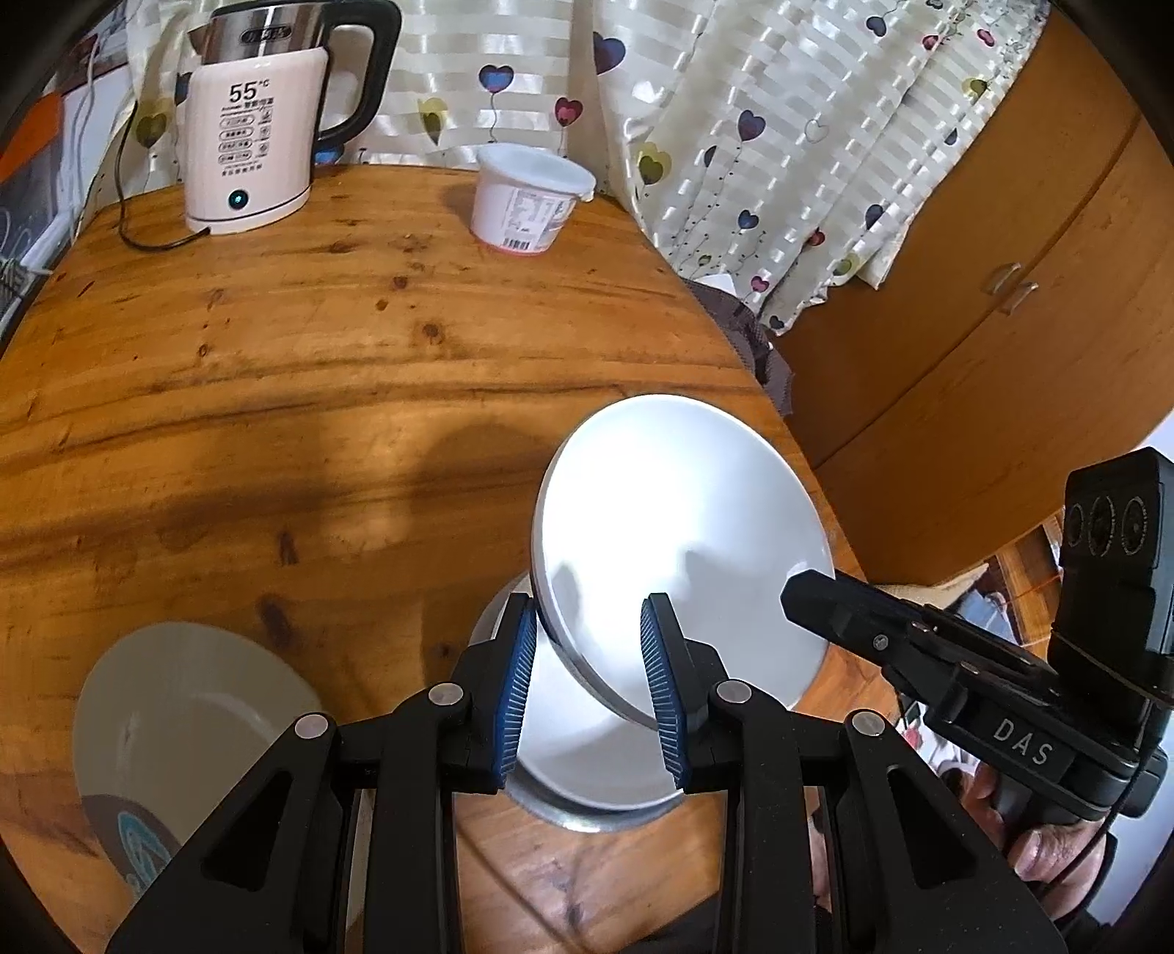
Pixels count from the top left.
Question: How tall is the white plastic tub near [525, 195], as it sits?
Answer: about 89 millimeters

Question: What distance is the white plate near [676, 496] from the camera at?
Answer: about 165 millimeters

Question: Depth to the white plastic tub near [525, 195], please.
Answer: about 336 millimeters

